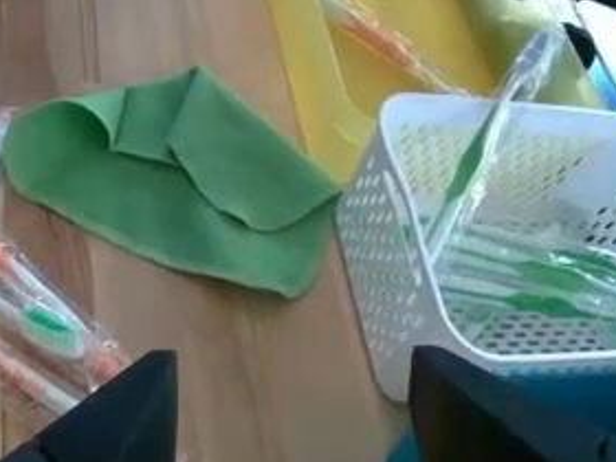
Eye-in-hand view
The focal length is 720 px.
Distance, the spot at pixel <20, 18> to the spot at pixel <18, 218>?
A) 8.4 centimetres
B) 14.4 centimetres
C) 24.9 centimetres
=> B) 14.4 centimetres
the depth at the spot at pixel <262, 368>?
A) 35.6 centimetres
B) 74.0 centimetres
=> A) 35.6 centimetres
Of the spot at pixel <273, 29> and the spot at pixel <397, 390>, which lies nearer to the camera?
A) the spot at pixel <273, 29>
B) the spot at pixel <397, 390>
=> B) the spot at pixel <397, 390>
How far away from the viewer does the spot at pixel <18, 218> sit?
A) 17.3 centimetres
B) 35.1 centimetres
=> B) 35.1 centimetres
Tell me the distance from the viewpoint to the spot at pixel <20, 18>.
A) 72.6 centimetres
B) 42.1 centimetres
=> B) 42.1 centimetres
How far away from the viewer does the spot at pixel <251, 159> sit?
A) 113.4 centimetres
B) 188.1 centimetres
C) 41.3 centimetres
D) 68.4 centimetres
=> C) 41.3 centimetres
